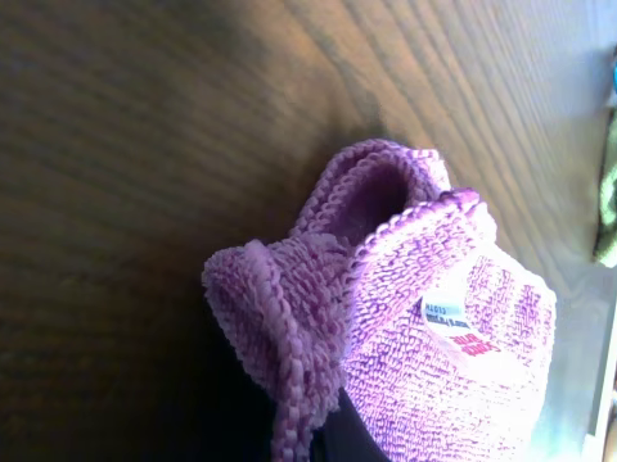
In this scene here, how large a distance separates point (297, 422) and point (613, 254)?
0.627 metres

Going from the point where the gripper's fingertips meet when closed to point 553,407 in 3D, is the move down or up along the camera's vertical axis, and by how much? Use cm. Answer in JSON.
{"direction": "down", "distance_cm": 15.8}

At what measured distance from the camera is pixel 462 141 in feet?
0.562

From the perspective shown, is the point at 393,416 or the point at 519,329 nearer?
the point at 393,416

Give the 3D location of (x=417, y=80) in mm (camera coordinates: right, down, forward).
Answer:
(35, -49, 136)

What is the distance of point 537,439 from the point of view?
41.6 cm

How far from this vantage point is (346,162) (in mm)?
104

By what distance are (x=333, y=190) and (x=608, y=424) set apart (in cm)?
138.1

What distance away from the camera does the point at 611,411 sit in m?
1.126

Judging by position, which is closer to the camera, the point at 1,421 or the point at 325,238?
the point at 1,421

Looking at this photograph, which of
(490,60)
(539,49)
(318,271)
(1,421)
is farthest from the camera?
(539,49)

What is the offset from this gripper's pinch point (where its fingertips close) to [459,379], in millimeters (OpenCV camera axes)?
(45, 5, 15)

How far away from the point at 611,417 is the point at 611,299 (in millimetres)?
499

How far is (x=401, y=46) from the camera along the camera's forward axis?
127mm

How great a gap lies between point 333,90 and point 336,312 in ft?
0.188

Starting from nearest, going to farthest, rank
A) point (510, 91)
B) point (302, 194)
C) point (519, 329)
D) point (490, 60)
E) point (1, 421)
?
point (1, 421) < point (302, 194) < point (519, 329) < point (490, 60) < point (510, 91)

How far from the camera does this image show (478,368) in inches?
4.42

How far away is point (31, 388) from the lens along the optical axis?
0.059 metres

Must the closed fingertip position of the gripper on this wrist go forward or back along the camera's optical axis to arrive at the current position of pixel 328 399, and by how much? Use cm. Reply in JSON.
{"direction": "back", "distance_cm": 2.9}

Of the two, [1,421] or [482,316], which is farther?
[482,316]

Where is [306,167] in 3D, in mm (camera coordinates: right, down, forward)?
(-1, -15, 100)

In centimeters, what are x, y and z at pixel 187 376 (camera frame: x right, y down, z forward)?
(-2.4, 2.9, 8.1)

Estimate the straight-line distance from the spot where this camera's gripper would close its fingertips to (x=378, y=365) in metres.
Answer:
0.024

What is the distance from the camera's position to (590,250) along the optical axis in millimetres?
521

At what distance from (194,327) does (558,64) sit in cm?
30.4

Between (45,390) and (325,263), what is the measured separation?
2.02 inches

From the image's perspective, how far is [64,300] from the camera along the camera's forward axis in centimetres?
6.1
